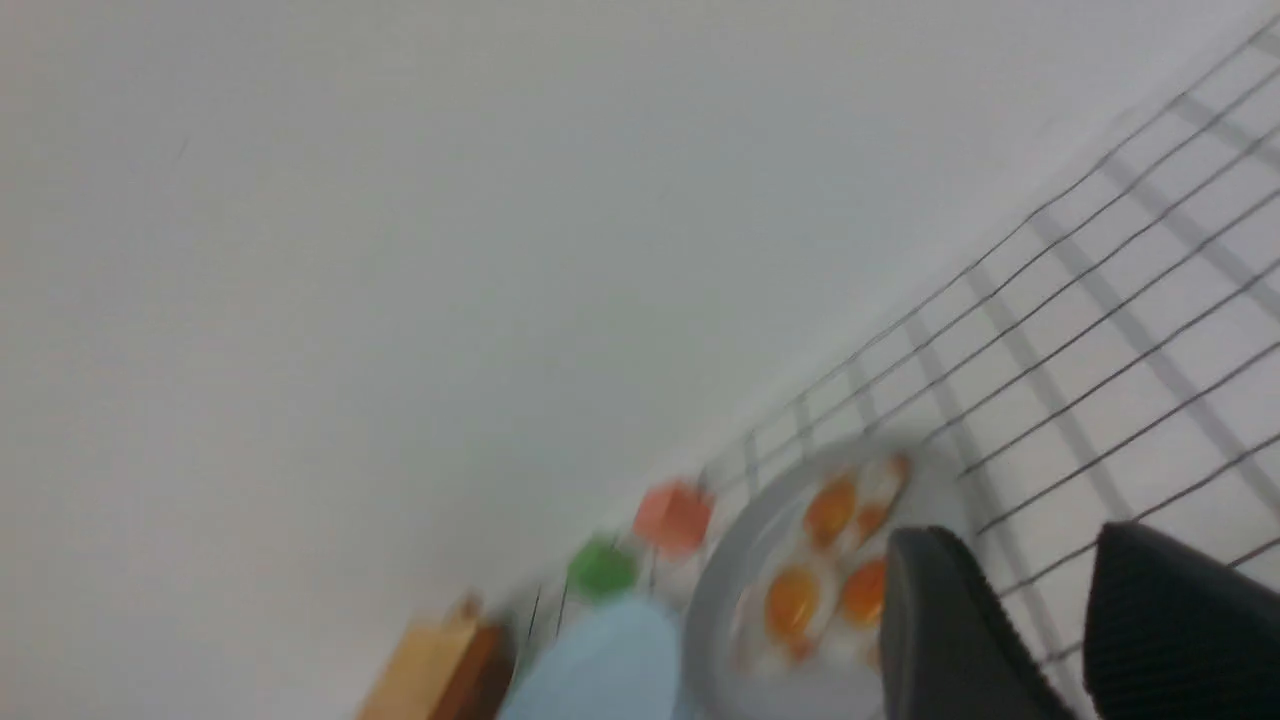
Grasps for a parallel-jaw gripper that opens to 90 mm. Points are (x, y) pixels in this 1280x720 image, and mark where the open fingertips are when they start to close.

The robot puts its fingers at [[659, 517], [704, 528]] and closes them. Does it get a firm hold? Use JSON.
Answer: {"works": true}

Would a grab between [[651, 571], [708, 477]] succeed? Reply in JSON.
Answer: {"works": true}

